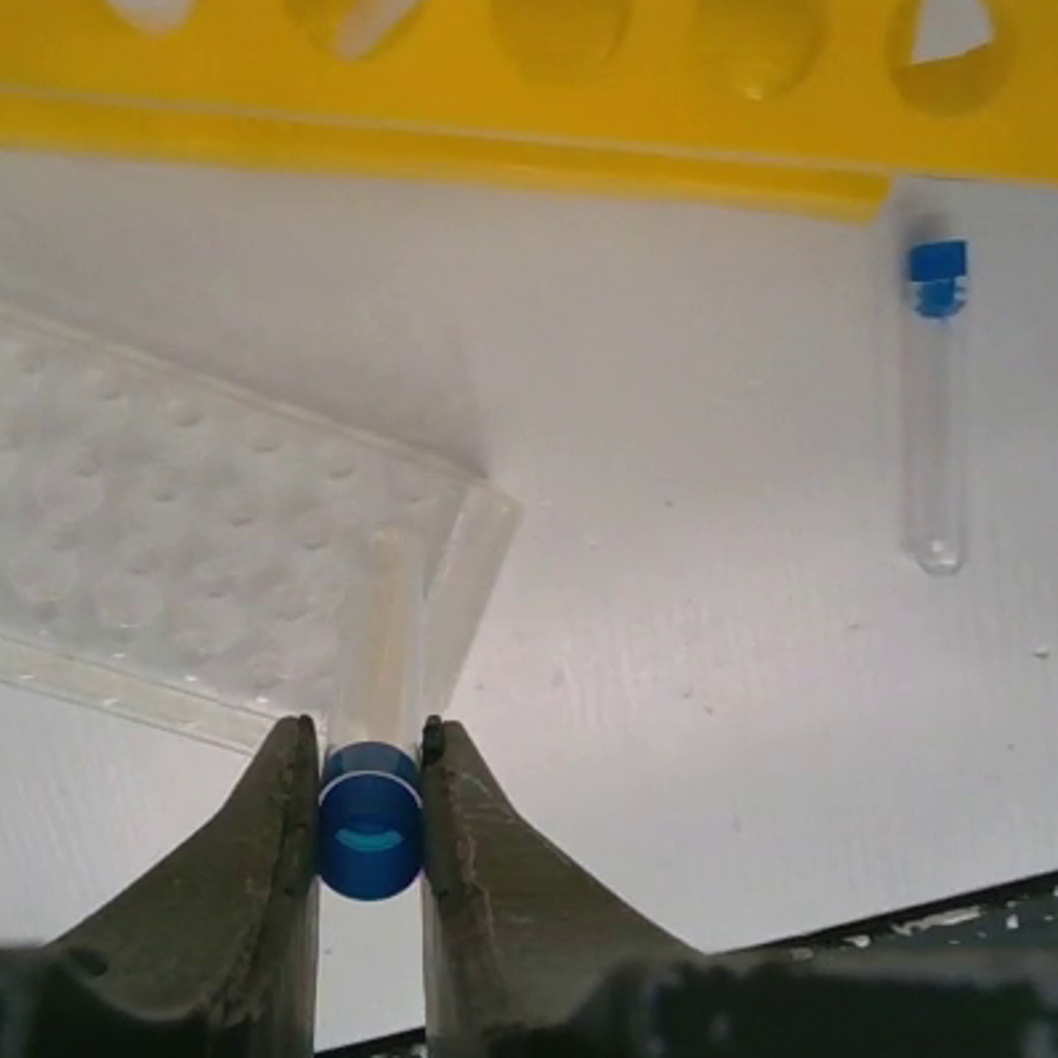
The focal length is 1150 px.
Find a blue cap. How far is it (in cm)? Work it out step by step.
Position in the image: (368, 801)
Edge pixels: (369, 742), (369, 899)
Size in the image = 899 - 742 = 157 px
Actual size ~ 1.9 cm
Distance = focal length * actual size / size in the image = 1150 * 1.9 / 157 = 13.9 cm
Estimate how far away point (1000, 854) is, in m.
0.33
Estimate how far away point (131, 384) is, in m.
0.27
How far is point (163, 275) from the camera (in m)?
0.26
